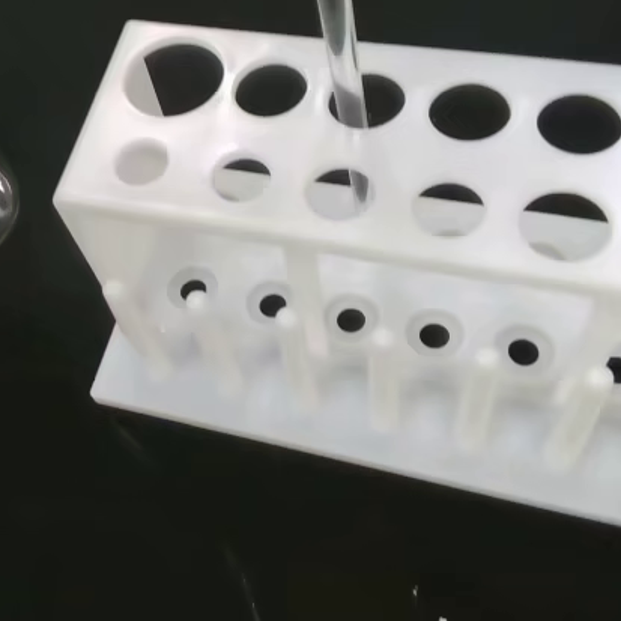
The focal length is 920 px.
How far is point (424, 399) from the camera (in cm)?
30.0
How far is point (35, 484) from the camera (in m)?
0.317
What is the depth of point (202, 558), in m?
0.295
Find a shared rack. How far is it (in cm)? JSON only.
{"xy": [372, 277], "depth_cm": 32.5}
